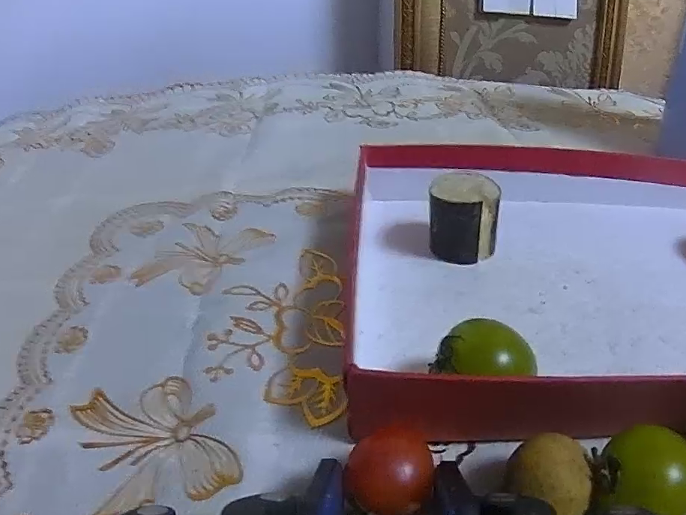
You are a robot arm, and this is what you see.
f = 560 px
[request] Of the two, the green tomato @ (480,347) and the red tomato @ (388,472), which one is farther back? Tell me briefly.
[reply] The green tomato is further away.
[request] how long the green tomato @ (480,347) is (cm)? Tell me briefly.
[reply] It's about 3.1 cm long.
[request] Give an estimate of the distance between the red tomato @ (388,472) and the green tomato @ (480,347). Report lengths in cm. Tell me briefly.
[reply] My estimate is 6.0 cm.
